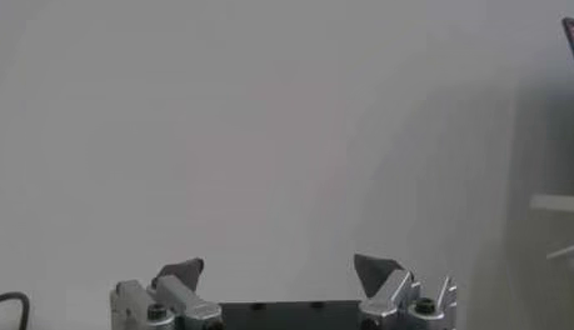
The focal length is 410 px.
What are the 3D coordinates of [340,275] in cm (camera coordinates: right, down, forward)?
(6.9, 14.4, 53.5)

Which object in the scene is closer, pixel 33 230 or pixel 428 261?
pixel 33 230

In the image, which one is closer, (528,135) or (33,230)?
(33,230)

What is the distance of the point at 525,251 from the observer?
60.1 cm

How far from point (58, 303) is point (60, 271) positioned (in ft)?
0.120

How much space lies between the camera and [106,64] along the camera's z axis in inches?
19.13

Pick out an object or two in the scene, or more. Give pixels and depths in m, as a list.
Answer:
- wall (118, 90): 0.487 m

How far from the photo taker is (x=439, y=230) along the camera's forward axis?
0.569 metres

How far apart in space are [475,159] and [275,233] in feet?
0.986

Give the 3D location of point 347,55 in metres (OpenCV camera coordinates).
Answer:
(0.078, -0.143, 0.547)

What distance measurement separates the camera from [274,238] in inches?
20.39

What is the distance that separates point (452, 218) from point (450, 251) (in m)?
0.046

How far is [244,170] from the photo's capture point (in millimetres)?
513

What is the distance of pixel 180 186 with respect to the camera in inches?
19.54

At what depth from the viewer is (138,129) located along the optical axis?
0.489m

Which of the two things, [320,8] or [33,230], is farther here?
[320,8]

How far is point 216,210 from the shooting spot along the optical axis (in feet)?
1.654

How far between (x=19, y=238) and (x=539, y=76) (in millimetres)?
725
